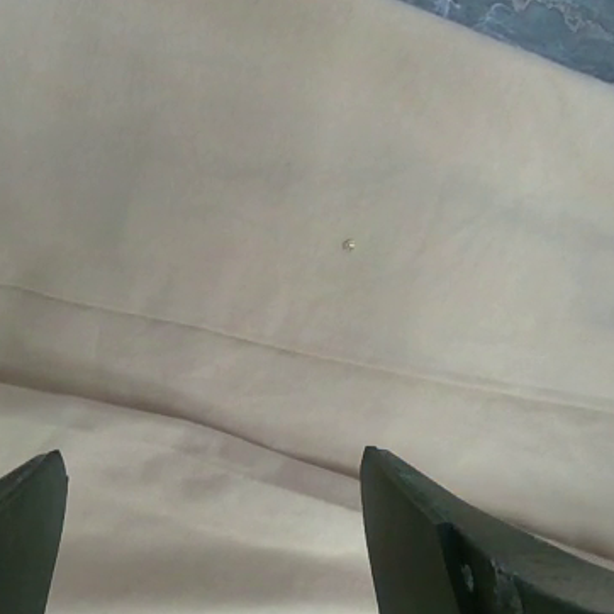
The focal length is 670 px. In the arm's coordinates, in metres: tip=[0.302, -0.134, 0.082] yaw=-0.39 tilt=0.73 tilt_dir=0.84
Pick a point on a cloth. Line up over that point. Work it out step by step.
Cloth: pixel (206, 238)
Where the gripper would land: (150, 402)
Error right in the picture ≈ 0.018 m
Error up in the picture ≈ 0.053 m
Picture right, in the arm's axes = (cos(yaw), sin(yaw)) = (cos(-0.39), sin(-0.39)) = (0.925, -0.380)
Picture up, in the arm's axes = (-sin(yaw), cos(yaw)) = (0.380, 0.925)
Move = error right * picture right + error up * picture up = 0.018 * (0.925, -0.380) + 0.053 * (0.380, 0.925) = (0.037, 0.042) m
Goal = tip + move = (0.302, -0.134) + (0.037, 0.042) = (0.339, -0.092) m
Length of the move = sqrt(0.037^2 + 0.042^2) = 0.056 m
Lined up before moving (within 0.02 m)? 0.056 >= 0.02, so no
